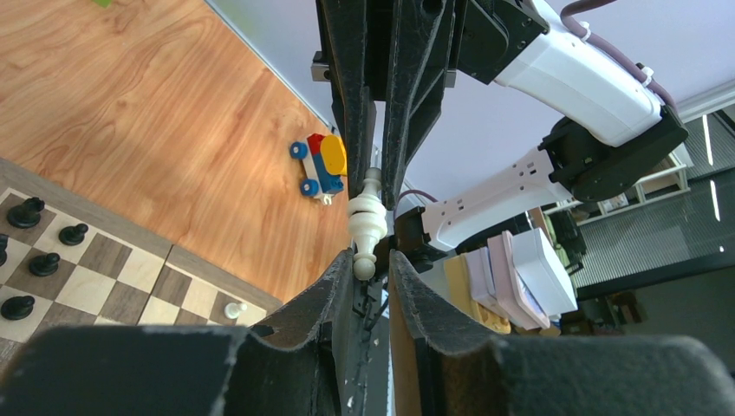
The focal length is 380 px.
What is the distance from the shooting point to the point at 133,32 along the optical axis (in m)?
0.437

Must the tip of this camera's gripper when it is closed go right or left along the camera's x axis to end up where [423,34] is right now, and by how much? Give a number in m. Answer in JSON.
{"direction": "right", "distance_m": 0.021}

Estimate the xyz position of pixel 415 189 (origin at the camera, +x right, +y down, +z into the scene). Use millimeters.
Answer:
(104, -56, 943)

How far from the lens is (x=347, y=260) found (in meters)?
0.126

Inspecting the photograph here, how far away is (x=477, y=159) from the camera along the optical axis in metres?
0.864

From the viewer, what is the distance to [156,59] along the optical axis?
1.480 ft

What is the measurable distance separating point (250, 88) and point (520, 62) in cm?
42.3

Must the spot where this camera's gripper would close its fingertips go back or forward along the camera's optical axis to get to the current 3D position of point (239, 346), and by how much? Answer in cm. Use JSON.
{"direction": "back", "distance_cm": 11.6}

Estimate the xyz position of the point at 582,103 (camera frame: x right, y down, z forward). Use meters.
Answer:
(0.188, -0.098, 0.336)

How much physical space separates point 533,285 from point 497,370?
0.866m

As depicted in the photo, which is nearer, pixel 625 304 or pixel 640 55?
pixel 640 55

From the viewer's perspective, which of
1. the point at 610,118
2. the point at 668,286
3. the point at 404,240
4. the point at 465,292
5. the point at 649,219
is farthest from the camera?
the point at 649,219

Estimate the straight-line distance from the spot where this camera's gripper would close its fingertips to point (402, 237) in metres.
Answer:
0.429

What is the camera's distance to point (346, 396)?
0.498 meters

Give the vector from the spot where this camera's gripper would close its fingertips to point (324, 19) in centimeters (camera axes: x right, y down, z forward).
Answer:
(-2.0, -10.2, 1.5)

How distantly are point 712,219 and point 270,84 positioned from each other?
13.662 ft

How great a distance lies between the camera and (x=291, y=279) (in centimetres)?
49.7

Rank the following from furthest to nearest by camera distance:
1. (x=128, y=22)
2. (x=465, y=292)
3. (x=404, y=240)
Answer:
(x=465, y=292)
(x=404, y=240)
(x=128, y=22)

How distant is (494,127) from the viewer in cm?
79.6

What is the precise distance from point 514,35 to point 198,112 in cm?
38.4

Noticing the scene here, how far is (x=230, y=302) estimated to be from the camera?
38.3 cm

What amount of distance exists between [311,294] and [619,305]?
421.4 cm

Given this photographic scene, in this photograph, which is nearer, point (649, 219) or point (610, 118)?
point (610, 118)

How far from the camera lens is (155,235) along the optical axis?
1.129 ft

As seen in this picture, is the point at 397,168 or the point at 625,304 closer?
the point at 397,168

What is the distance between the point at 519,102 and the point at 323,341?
0.780 metres

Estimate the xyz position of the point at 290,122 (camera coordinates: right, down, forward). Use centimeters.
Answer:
(-14.0, -15.0, 63.0)
